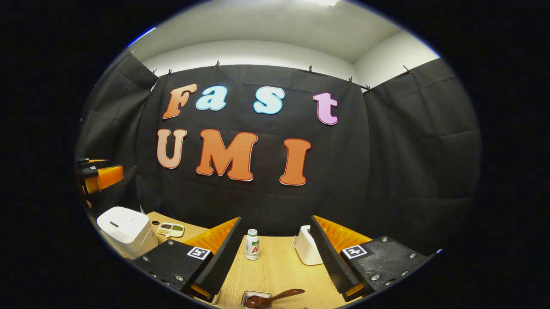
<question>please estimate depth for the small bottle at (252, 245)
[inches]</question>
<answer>17.3</answer>
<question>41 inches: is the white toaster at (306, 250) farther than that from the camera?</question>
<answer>No</answer>
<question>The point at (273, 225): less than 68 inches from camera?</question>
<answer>Yes</answer>
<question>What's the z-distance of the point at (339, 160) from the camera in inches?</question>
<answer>33.5</answer>
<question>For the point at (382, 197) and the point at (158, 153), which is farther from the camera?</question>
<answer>point at (158, 153)</answer>
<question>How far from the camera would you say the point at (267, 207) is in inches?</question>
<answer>31.2</answer>
